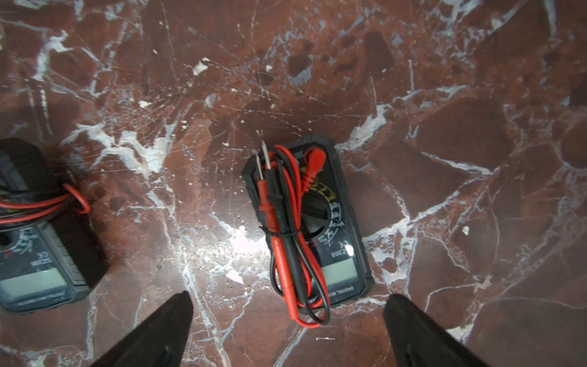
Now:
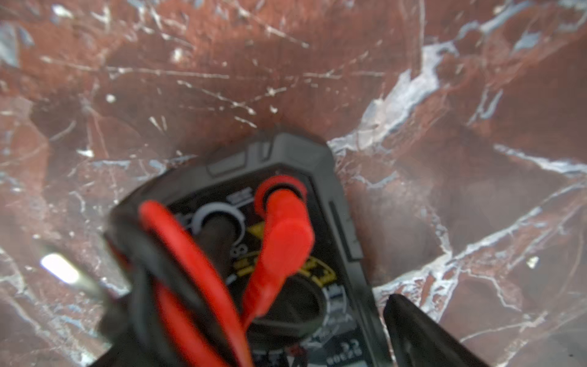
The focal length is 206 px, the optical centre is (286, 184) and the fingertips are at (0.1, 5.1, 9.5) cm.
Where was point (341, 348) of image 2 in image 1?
[338, 246]
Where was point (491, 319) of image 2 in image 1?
[449, 276]
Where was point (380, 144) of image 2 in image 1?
[360, 147]
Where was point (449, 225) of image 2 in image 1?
[405, 197]
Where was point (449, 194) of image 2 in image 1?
[401, 178]
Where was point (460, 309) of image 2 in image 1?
[423, 264]
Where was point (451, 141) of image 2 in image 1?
[397, 148]
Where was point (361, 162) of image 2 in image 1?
[351, 156]
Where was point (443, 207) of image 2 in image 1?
[399, 185]
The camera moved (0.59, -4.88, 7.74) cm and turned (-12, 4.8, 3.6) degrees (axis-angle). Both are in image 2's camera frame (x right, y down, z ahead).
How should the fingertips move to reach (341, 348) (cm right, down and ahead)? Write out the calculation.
In image 1: (338, 246)
Lens distortion: small
With the camera's turn undone = (338, 246) rotated by (12, -4.8, -3.6) degrees = (321, 198)
Shift in y = 198 − 348 = -150 px
Pixels from centre = 198 − 184 = 14 px
Depth = (focal length × move down − pixels from centre × move ahead) ÷ shift = (206 × (-4.88) − 14 × 7.74) ÷ (-150) = (-1005.28 − 108.36) ÷ (-150) = -1113.64 ÷ (-150) = 7.4 cm
Right of the camera ≈ 2.0 cm
Down from the camera ≈ 5.4 cm
From the fingertips = (right, down, depth) − fingertips = (2.0, 5.4, 7.4) − (0.1, 5.1, 9.5) = (1.9, 0.3, -2.1) cm
Between the fingers? yes
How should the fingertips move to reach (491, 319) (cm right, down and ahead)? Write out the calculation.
In image 1: (449, 276)
Lens distortion: small
With the camera's turn undone = (449, 276) rotated by (12, -4.8, -3.6) degrees = (418, 216)
Shift in y = 216 − 319 = -103 px
Pixels from centre = 216 − 184 = 32 px
Depth = (focal length × move down − pixels from centre × move ahead) ÷ shift = (206 × (-4.88) − 32 × 7.74) ÷ (-103) = (-1005.28 − 247.68) ÷ (-103) = -1252.96 ÷ (-103) = 12.2 cm
Right of the camera ≈ 12.2 cm
Down from the camera ≈ 7.5 cm
From the fingertips = (right, down, depth) − fingertips = (12.2, 7.5, 12.2) − (0.1, 5.1, 9.5) = (12.1, 2.4, 2.7) cm
Between the fingers? no
